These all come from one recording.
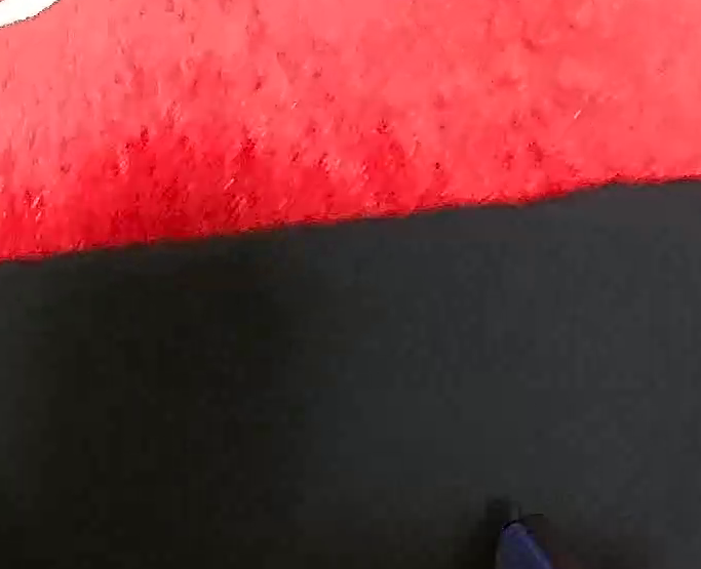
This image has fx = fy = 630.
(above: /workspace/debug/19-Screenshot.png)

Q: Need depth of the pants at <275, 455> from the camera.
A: approx. 120 millimetres
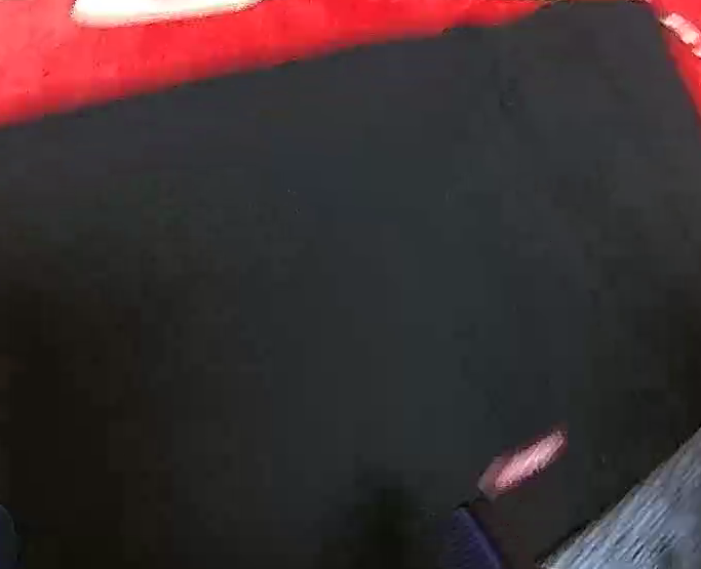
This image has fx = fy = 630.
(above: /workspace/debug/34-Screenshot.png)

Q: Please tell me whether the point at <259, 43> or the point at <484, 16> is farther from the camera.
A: the point at <484, 16>
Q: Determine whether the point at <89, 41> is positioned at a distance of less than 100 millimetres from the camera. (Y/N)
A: N
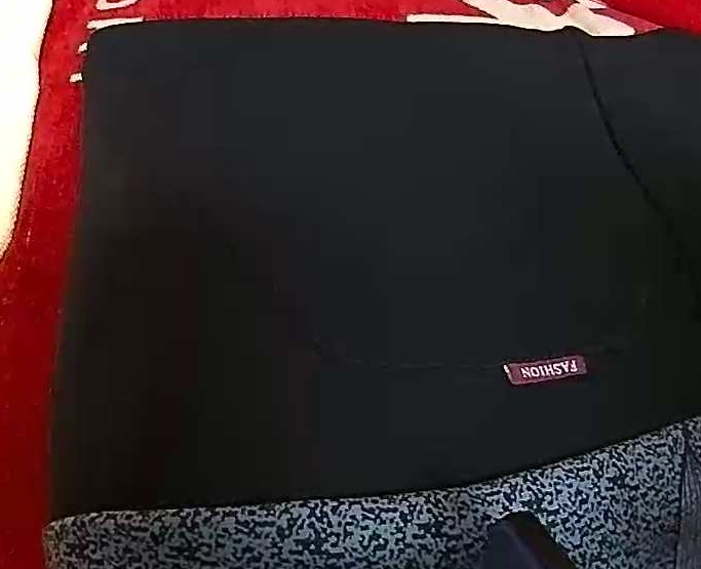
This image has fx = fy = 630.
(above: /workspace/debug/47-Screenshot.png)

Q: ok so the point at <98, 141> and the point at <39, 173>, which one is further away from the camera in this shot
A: the point at <39, 173>
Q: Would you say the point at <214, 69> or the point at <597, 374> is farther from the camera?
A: the point at <214, 69>
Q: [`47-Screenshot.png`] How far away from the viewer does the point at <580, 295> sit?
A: approx. 165 millimetres
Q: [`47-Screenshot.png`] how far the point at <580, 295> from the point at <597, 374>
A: approx. 23 millimetres
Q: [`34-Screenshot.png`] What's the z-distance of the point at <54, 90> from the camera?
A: approx. 248 millimetres
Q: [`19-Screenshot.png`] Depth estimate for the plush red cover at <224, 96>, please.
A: approx. 183 millimetres
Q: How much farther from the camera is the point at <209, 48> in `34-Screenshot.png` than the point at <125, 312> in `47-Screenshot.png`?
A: 130 millimetres
